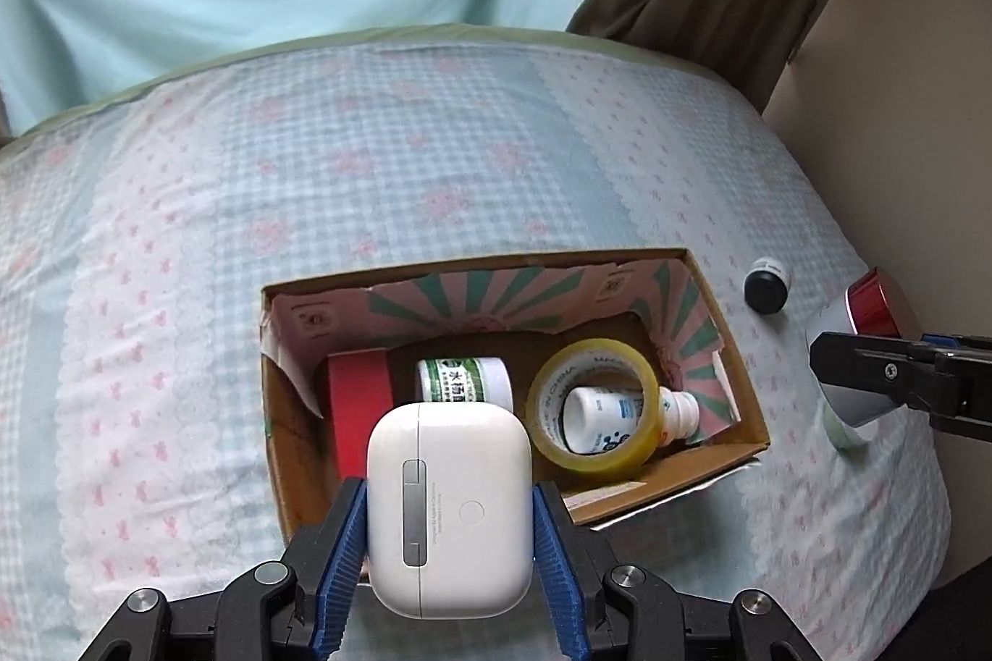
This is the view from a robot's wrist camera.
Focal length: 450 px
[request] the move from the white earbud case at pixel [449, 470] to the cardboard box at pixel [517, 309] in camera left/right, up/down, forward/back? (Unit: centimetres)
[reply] 5.0 cm to the right / 7.5 cm up / 22.6 cm forward
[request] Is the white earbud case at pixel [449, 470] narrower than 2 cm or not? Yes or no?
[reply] No
